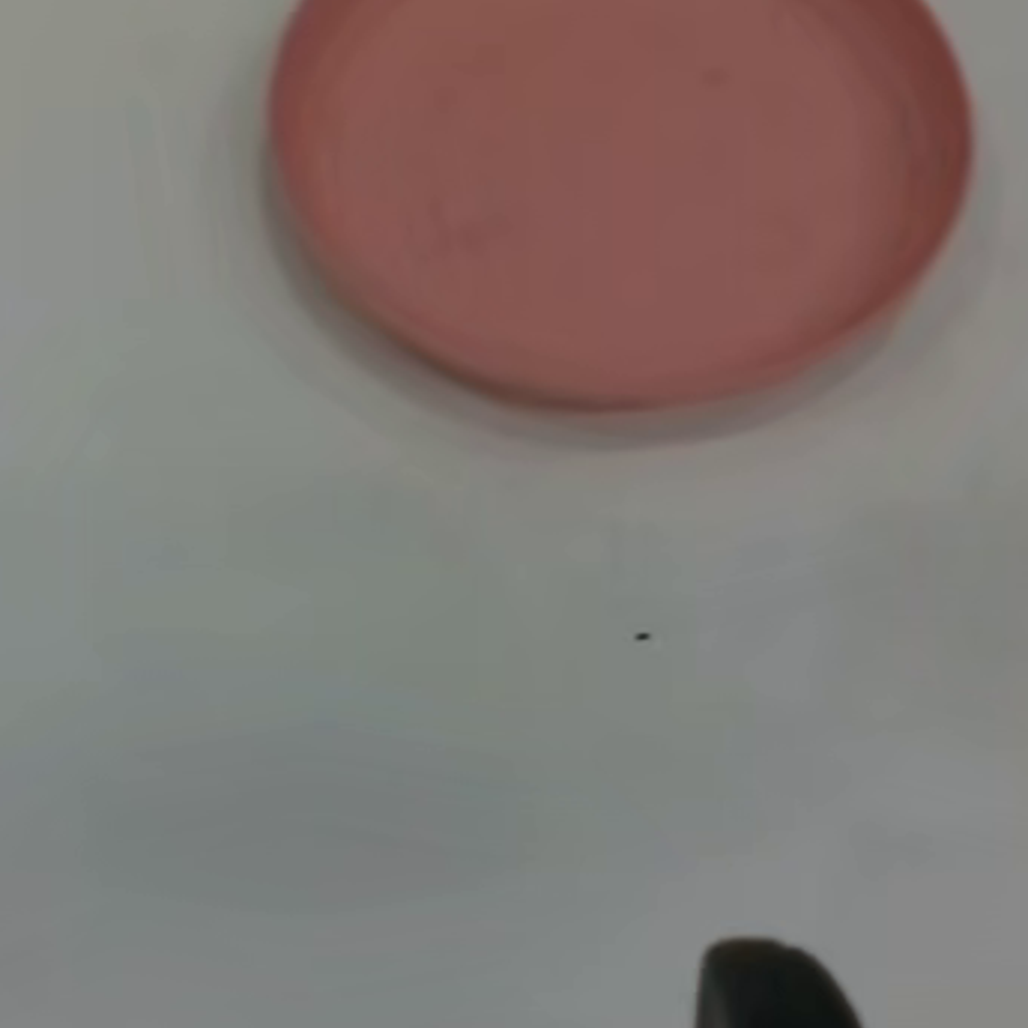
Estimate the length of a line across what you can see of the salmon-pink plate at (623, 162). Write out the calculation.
Real size: about 19.6 cm
Opposite edges: (279, 162), (969, 162)
Size in the image = 969 - 279 = 690 px
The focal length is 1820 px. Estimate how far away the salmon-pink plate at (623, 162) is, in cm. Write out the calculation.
Depth = focal length * real size / size in the image = 1820 * 19.6 / 690 = 51.7 cm
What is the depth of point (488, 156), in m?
0.539
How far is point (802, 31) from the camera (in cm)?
55.6
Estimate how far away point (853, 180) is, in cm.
53.2
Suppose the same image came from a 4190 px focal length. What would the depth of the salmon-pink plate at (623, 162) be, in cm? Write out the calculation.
Depth = focal length * real size / size in the image = 4190 * 19.6 / 690 = 119.0 cm
